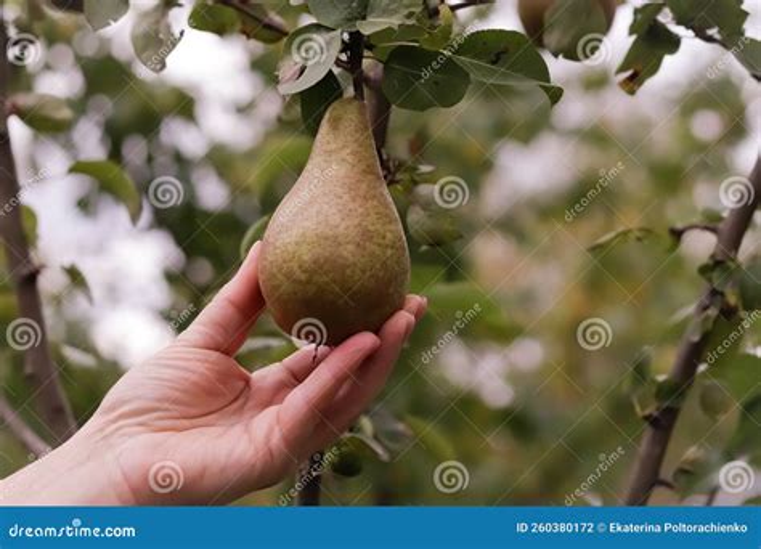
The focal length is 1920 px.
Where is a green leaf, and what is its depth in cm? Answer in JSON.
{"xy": [504, 60], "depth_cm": 82.4}
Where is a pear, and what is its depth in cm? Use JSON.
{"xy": [336, 239], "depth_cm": 80.1}
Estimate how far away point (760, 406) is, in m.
0.949
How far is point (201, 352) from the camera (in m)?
0.905
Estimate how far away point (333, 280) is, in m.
0.797
